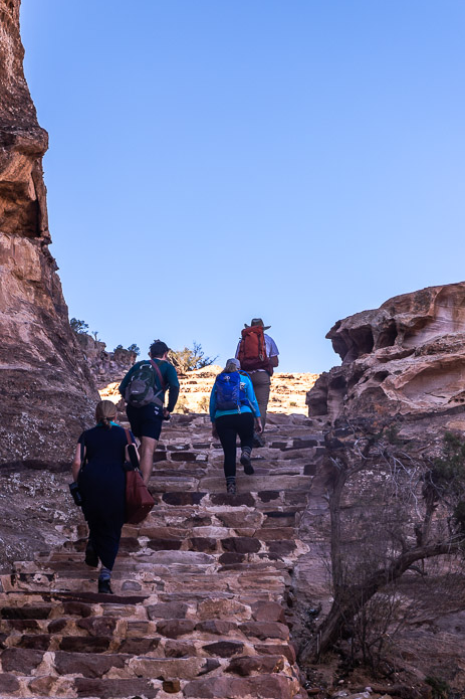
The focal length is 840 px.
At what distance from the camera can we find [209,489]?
31.2 ft

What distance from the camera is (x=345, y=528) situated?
7.54 m

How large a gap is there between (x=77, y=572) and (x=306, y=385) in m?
16.2

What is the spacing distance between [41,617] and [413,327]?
788 cm

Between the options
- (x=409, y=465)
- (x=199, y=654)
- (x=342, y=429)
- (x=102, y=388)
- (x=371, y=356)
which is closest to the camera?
(x=199, y=654)

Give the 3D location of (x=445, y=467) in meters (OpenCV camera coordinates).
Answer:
(1.81, 1.00, 7.23)

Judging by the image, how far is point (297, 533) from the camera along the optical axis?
816 cm

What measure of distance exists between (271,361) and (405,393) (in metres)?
1.99

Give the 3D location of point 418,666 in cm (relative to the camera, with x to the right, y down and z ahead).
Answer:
(140, 239, 644)

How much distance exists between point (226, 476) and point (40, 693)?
162 inches

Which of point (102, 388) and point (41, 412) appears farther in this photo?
point (102, 388)

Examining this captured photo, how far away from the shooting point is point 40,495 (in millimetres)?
8613

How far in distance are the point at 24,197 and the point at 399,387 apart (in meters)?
5.95

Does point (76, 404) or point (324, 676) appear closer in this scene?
point (324, 676)

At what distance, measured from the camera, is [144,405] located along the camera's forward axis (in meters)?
8.90

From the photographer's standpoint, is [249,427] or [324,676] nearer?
[324,676]

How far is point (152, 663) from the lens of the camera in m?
5.73

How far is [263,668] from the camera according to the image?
5640 mm

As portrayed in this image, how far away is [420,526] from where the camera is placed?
7124 mm

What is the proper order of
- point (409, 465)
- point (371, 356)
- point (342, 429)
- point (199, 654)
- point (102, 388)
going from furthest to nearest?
point (102, 388) → point (371, 356) → point (342, 429) → point (409, 465) → point (199, 654)

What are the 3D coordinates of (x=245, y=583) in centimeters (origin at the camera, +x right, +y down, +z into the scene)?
(11, 196, 709)

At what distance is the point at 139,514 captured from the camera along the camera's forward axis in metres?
6.84

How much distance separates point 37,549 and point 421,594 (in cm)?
338
